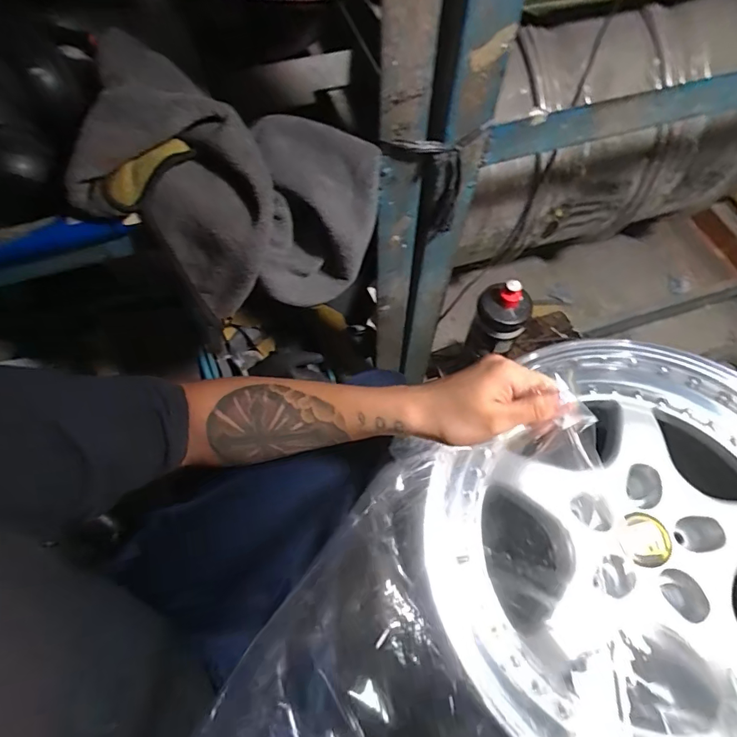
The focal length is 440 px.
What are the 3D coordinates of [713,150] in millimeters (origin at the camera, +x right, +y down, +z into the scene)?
(642, -405, 826)

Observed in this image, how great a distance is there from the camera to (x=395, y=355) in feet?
2.368

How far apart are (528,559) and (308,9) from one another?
587 mm

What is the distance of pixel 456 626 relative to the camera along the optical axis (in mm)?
474

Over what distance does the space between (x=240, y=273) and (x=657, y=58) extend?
2.761 ft

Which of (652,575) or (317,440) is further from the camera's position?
(652,575)

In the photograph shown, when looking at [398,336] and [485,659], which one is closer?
[485,659]

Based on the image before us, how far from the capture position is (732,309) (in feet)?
3.902

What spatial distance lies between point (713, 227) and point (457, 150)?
1.346 meters

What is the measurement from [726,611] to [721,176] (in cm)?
83.6

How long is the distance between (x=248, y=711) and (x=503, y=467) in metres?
0.374

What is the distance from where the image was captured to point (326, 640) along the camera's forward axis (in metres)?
0.455

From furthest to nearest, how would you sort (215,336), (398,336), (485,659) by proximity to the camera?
(215,336)
(398,336)
(485,659)

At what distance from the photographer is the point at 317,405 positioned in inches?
15.71

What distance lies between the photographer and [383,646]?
0.458m

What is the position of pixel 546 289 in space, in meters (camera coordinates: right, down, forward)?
(0.483, -0.214, 1.210)

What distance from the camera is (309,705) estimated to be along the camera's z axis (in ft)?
1.396

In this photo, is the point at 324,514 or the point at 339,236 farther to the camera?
the point at 324,514

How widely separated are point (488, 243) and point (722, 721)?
72.8 cm

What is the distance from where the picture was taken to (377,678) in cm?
44.4

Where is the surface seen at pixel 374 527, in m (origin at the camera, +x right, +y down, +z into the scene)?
(0.006, 0.176, 0.492)

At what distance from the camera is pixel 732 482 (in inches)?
21.90

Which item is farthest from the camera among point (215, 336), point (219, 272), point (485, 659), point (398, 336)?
point (215, 336)
